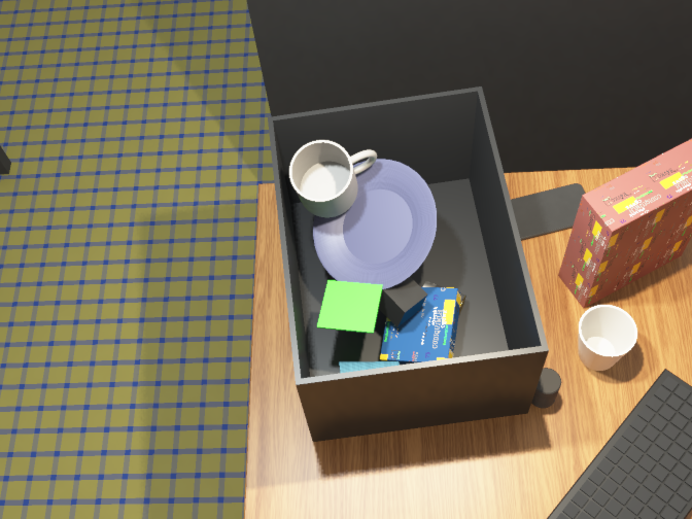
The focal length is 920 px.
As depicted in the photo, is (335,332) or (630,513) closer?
(630,513)

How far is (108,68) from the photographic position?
2.471m

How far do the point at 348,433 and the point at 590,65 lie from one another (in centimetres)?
82.6

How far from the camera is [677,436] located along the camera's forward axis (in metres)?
1.244

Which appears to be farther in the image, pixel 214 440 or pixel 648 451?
pixel 214 440

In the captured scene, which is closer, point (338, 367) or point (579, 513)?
point (579, 513)

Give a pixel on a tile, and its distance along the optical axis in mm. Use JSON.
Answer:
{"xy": [350, 306], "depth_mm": 1245}

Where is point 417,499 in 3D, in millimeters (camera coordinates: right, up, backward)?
(95, -321, -1236)

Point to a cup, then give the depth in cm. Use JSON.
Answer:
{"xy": [604, 336], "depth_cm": 132.3}

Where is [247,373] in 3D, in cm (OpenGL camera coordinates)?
(-21.6, -25.0, -202.1)

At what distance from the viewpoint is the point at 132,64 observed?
247.3cm

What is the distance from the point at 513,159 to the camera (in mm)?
1913

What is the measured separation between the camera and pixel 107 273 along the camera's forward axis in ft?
7.100

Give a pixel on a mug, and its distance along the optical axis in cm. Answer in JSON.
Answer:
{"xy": [326, 176], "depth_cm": 130.8}

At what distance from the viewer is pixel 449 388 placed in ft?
3.816

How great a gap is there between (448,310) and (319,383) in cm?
27.4

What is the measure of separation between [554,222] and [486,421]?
334 millimetres

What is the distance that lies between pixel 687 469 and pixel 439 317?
37.5cm

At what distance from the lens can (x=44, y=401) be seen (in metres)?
2.017

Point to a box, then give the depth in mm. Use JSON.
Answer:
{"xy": [638, 221], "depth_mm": 1182}

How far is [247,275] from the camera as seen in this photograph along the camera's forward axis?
2.139m
